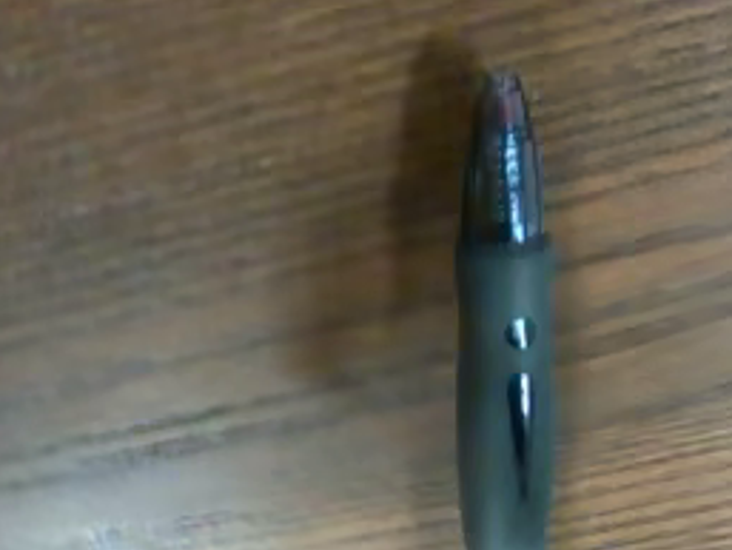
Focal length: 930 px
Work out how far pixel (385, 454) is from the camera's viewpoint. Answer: 4.6 inches.
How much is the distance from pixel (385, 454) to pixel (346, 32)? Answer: 2.0 inches.
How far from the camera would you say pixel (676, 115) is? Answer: 4.0 inches.
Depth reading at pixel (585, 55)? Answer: 4.0 inches.
